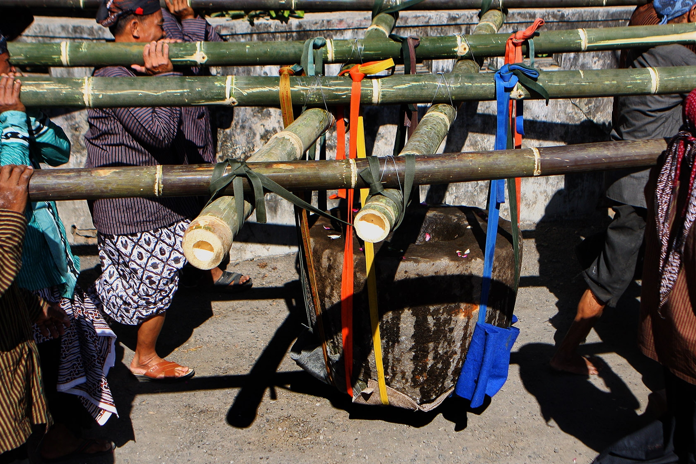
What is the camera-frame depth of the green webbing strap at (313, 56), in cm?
266.4
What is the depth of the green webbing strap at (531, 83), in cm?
241.0
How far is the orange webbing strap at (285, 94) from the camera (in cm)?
234.8
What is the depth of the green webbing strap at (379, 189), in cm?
193.8
